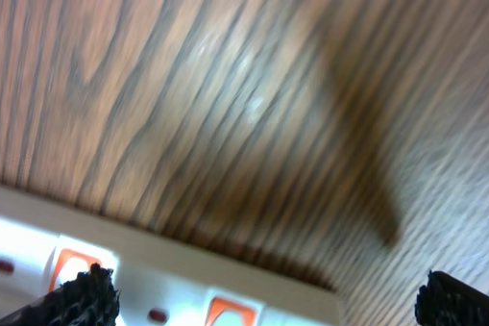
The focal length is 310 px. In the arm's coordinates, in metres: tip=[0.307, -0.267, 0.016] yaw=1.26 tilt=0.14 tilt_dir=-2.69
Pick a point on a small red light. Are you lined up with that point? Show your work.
Small red light: at (157, 315)
Going straight down, the gripper lands at: (280, 243)
Offset right in the image ≈ -0.040 m
Offset up in the image ≈ -0.017 m
Image right, in the arm's axes = (cos(yaw), sin(yaw)) = (cos(1.26), sin(1.26)) = (0.306, 0.952)
Image up, in the arm's axes = (-sin(yaw), cos(yaw)) = (-0.952, 0.306)
Move = offset right × image right + offset up × image up = -0.040 × (0.306, 0.952) + (-0.017) × (-0.952, 0.306) = (0.004, -0.043) m
Target = tip + move = (0.307, -0.267) + (0.004, -0.043) = (0.311, -0.310) m
Distance to move = √(0.004² + (-0.043)²) = 0.043 m
Lined up (within 0.02 m)? 0.043 ≥ 0.02, so no
